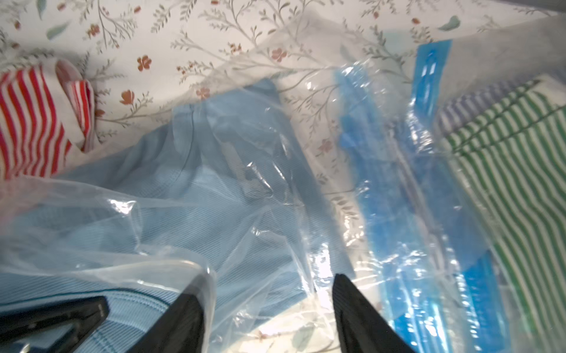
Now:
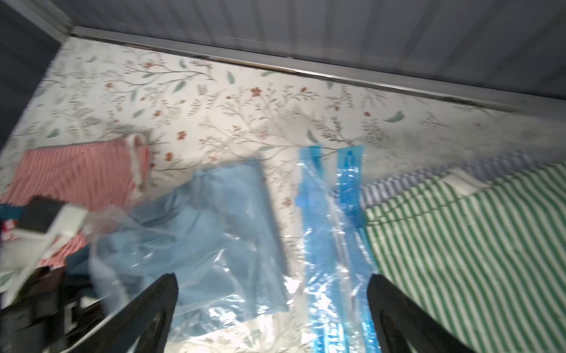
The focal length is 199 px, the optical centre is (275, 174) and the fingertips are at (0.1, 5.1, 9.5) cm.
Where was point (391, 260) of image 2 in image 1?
[487, 198]
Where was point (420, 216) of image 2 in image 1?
[512, 138]
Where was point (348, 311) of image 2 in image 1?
[438, 273]
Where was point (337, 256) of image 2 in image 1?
[411, 206]
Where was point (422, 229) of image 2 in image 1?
[516, 155]
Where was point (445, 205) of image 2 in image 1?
[540, 121]
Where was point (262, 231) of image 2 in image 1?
[304, 183]
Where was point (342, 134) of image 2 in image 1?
[386, 48]
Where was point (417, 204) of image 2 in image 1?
[505, 124]
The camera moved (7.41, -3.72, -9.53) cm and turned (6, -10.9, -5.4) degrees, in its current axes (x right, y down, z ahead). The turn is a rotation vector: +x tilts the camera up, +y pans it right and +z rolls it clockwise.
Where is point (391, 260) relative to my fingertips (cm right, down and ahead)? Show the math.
Same point in image 1: (487, 198)
Lens distortion: small
Without the rotation = (487, 198) rotated by (-6, 10.9, 5.4) degrees = (593, 258)
Disparity in x = 593 - 391 = 202 px
Pixels from centre = 593 - 275 = 318 px
Depth = (focal length * move right - pixels from centre * move ahead) / disparity = (199 * 7.41 - 318 * (-9.53)) / 202 = (1474.59 - (-3030.54)) / 202 = 4505.13 / 202 = 22.3 cm
Right of the camera ~ 13.1 cm
Down from the camera ~ 9.0 cm
Offset = (right, down, depth) - fingertips = (13.1, 9.0, 22.3) - (0.1, 5.1, 9.5) = (13.0, 3.9, 12.8) cm
Between the fingers? no
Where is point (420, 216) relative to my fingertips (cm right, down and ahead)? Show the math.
Same point in image 1: (512, 138)
Lens distortion: small
Without the rotation = (512, 138) rotated by (-6, 10.9, 5.4) degrees = (631, 183)
Disparity in x = 631 - 420 = 211 px
Pixels from centre = 631 - 275 = 356 px
Depth = (focal length * move right - pixels from centre * move ahead) / disparity = (199 * 7.41 - 356 * (-9.53)) / 211 = (1474.59 - (-3392.68)) / 211 = 4867.27 / 211 = 23.1 cm
Right of the camera ~ 17.0 cm
Down from the camera ~ 4.6 cm
Offset = (right, down, depth) - fingertips = (17.0, 4.6, 23.1) - (0.1, 5.1, 9.5) = (16.9, -0.5, 13.6) cm
Between the fingers? no
